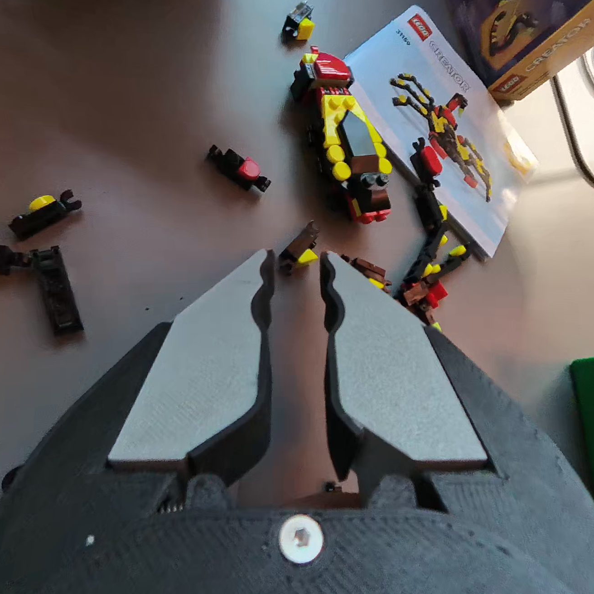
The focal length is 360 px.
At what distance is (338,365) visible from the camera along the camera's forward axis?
8.3 centimetres

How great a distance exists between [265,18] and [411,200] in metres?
0.119

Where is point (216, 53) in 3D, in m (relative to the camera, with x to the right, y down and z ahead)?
(-0.037, -0.112, 0.165)

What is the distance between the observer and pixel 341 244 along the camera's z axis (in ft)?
0.562

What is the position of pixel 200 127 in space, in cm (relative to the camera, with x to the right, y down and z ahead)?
(-4.1, -7.2, 15.4)

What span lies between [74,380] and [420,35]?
0.850ft

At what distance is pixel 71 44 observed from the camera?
0.454 ft

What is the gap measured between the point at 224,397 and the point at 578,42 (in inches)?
11.03

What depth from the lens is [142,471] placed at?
6.4 centimetres

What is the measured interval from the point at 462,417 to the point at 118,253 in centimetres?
11.9

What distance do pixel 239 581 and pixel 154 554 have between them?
1.2cm

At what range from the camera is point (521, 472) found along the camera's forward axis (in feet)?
0.206

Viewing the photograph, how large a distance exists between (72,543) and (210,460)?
22 mm

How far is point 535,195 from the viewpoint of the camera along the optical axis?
245 mm

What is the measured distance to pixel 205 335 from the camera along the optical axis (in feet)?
0.300

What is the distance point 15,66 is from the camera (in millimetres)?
129

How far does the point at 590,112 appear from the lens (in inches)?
11.70

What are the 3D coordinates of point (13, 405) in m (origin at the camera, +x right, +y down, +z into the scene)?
(-0.084, 0.032, 0.110)
